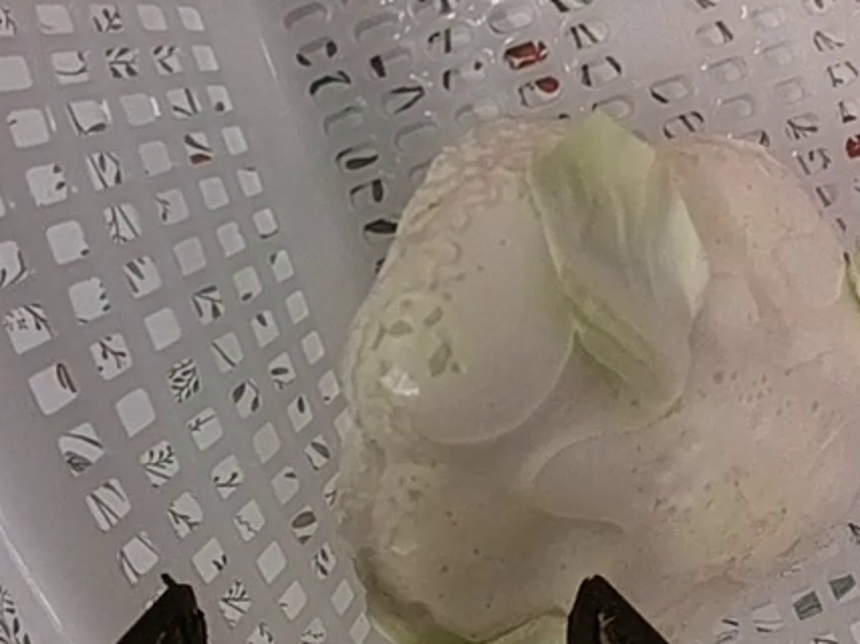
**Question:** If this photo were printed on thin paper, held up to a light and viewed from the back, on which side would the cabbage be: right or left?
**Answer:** left

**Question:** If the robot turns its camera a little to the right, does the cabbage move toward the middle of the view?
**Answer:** yes

